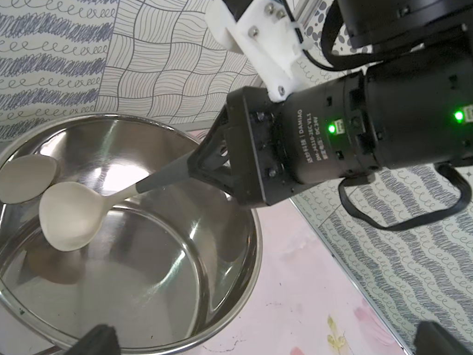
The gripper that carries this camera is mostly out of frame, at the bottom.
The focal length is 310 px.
Is the separation between the spoon near (72,211) and the tool tip below 800 mm? (yes/no)

Yes

Determine if the pot near (162,278) is positioned left of the end effector. (yes/no)

Yes

What's the range from the camera to the pot near (162,278)? I need it in millimeters.

About 449 mm

